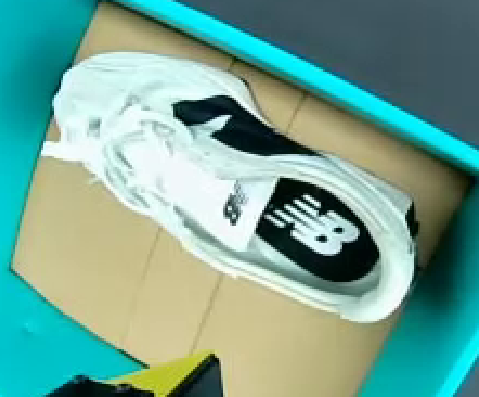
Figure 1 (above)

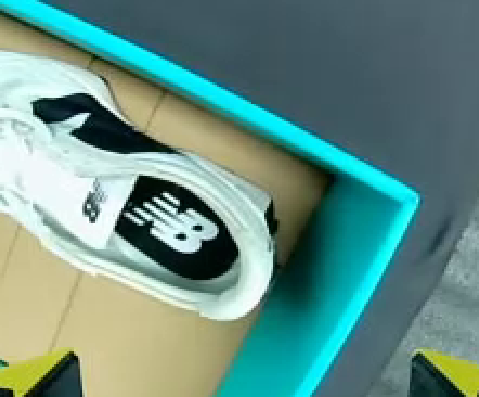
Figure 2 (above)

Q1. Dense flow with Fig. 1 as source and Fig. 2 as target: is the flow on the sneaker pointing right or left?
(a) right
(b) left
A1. b

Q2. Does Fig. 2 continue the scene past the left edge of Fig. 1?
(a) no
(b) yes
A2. a

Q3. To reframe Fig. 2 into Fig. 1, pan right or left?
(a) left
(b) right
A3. a

